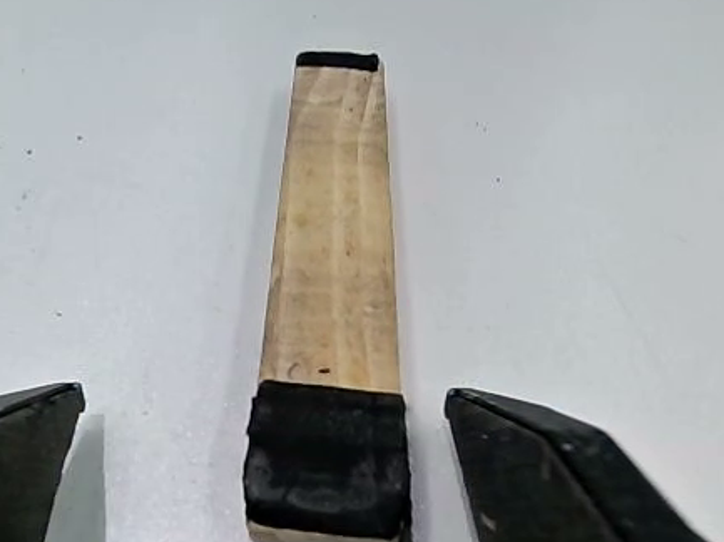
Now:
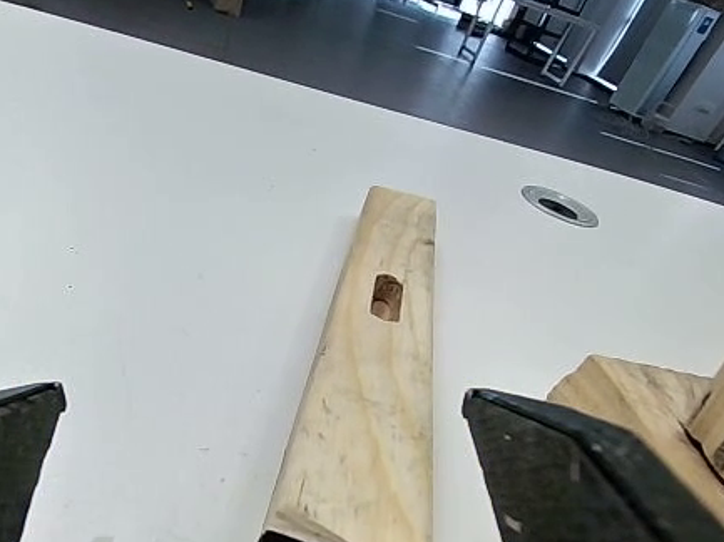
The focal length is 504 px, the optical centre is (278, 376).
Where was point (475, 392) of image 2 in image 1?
on the gripper
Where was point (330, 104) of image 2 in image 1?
out of view
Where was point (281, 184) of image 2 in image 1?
out of view
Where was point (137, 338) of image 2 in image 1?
[584, 249]
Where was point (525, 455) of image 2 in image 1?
on the gripper
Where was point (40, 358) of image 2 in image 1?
[479, 288]
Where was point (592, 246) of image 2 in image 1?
out of view
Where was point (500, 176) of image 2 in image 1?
out of view
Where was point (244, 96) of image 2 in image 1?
out of view
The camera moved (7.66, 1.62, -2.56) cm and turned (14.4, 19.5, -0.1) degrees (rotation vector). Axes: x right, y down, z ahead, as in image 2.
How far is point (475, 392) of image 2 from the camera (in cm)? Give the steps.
Match in image 1: it moves with the camera, so can't triangulate
Depth ≈ 9.5 cm
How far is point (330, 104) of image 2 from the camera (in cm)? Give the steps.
Match in image 1: out of view, so can't triangulate
Depth ≈ 41.4 cm
